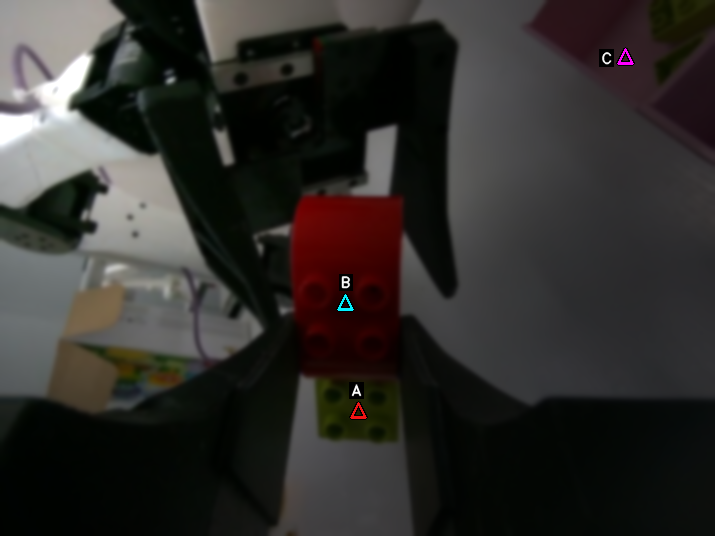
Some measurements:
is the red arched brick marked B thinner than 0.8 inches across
No.
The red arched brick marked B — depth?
The depth is 4.9 inches.
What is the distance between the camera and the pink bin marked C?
It's 13.6 inches away.
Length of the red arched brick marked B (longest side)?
It measures roughly 2.2 inches.
